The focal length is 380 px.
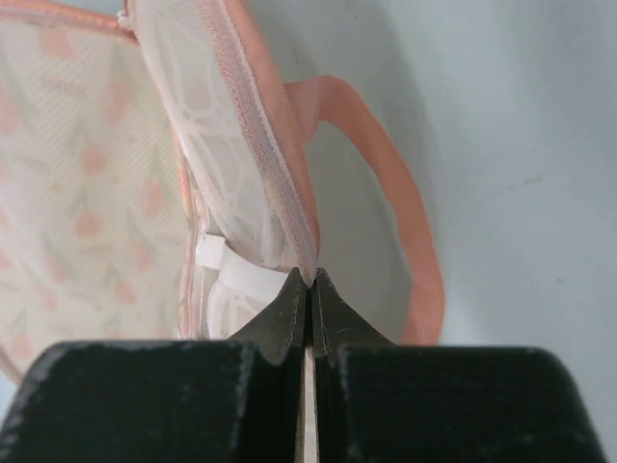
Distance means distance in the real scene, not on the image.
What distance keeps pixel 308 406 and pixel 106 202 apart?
19.4cm

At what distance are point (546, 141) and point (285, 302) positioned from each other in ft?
0.537

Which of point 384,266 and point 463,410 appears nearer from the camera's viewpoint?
point 463,410

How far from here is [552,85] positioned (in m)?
0.184

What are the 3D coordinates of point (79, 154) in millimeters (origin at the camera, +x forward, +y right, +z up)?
(226, -141, 43)

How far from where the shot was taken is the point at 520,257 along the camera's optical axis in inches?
7.88

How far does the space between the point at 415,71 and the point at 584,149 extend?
94 mm

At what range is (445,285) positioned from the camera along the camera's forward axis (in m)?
0.218

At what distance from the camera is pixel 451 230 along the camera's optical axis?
21.2 cm

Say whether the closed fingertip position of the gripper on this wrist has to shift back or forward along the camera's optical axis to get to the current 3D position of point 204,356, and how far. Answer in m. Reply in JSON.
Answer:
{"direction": "back", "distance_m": 0.116}

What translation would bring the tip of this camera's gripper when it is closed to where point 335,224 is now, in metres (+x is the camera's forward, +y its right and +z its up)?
(0.083, 0.015, 0.019)

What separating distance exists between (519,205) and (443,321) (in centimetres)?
7.7

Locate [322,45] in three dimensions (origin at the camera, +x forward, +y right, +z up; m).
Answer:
(0.228, 0.006, 0.109)

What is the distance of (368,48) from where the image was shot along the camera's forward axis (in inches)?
8.55

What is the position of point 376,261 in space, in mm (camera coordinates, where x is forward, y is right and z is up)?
(230, 39, -21)

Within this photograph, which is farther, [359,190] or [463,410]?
[359,190]

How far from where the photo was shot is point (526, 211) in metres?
0.196

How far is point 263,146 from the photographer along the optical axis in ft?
0.418

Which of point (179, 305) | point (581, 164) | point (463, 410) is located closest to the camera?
point (463, 410)

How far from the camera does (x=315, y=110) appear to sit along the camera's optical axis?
231 mm

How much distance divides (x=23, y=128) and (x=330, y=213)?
182 millimetres

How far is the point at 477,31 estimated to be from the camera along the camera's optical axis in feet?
0.637

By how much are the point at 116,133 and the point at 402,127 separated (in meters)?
0.173

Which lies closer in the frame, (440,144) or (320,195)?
(440,144)

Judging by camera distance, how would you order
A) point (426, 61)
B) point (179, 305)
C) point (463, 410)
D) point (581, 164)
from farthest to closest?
point (179, 305) > point (426, 61) > point (581, 164) > point (463, 410)

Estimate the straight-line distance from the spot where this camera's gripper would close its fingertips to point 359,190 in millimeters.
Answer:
93

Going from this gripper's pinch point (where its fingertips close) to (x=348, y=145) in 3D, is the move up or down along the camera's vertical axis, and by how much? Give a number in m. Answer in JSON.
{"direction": "up", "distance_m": 0.066}
